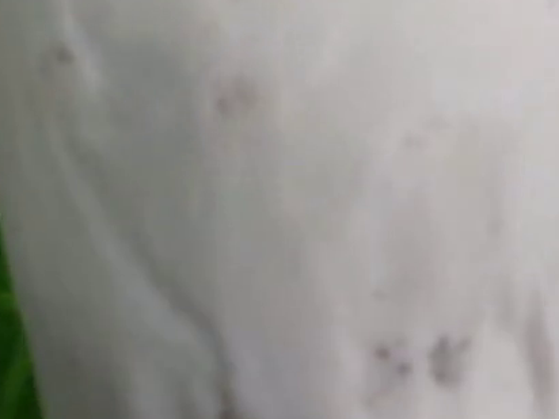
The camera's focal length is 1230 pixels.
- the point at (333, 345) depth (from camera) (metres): 0.083
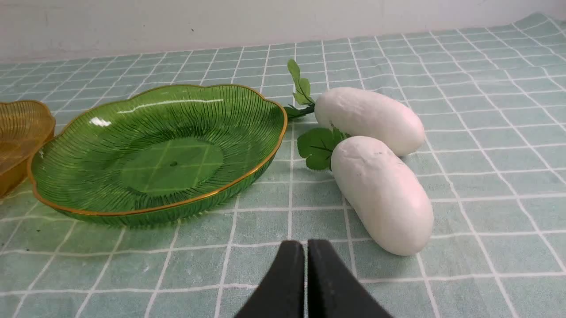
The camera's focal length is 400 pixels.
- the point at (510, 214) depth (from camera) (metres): 0.326
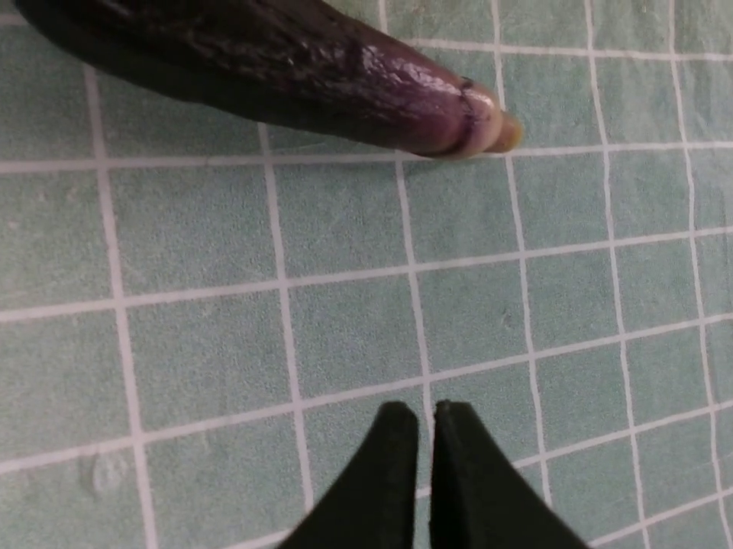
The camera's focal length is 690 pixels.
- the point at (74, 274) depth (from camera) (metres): 0.198
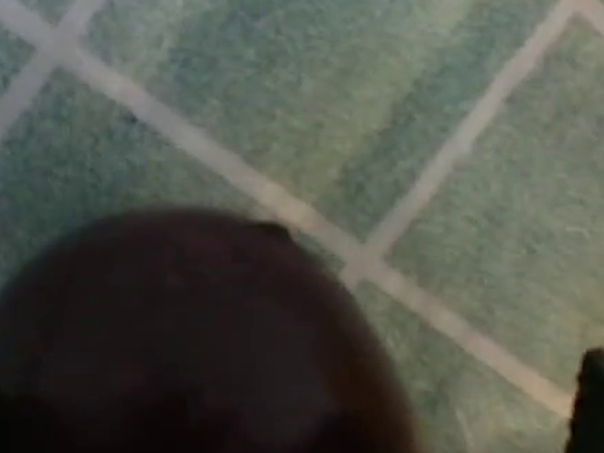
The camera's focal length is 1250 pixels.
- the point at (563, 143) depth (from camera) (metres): 0.151
